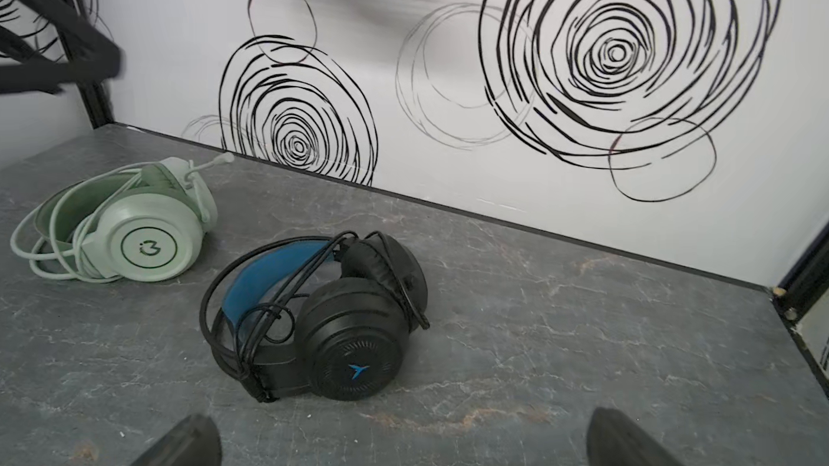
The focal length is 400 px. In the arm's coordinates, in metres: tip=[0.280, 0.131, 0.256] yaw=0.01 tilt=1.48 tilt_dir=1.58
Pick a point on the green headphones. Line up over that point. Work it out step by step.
Green headphones: at (125, 231)
Spot straight below the gripper: below the picture
Gap right in the picture ≈ -0.269 m
Gap up in the picture ≈ 0.277 m
Picture right, in the arm's axes = (cos(yaw), sin(yaw)) = (cos(0.01), sin(0.01)) = (1.000, 0.010)
Picture up, in the arm's axes = (-sin(yaw), cos(yaw)) = (-0.010, 1.000)
Move = gap right · picture right + gap up · picture up = -0.269 · (1.000, 0.010) + 0.277 · (-0.010, 1.000) = (-0.272, 0.274) m
Goal = tip + move = (0.280, 0.131) + (-0.272, 0.274) = (0.008, 0.405) m
Length of the move = √((-0.272)² + 0.274²) = 0.386 m
Lined up before the move (within 0.02 m)? 0.386 ≥ 0.02, so no
